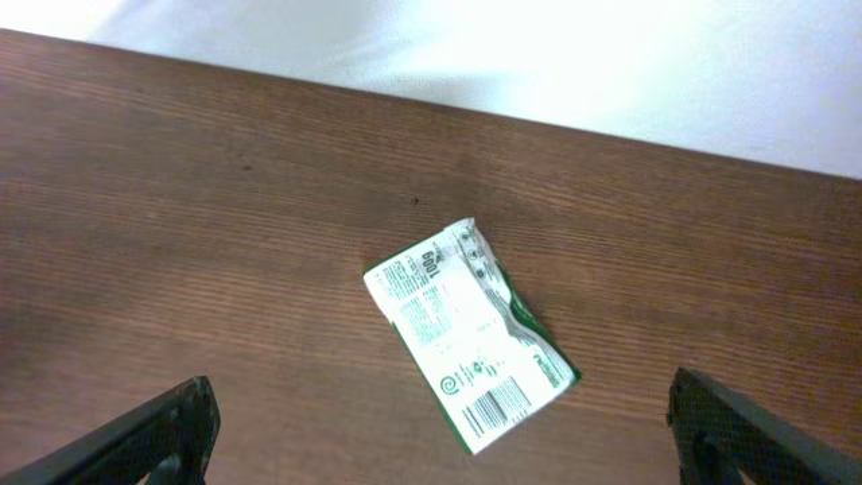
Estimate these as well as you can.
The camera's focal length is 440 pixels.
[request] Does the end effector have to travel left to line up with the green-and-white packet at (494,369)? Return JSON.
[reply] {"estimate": false}
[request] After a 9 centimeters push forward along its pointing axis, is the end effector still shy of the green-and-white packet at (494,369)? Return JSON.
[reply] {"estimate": false}
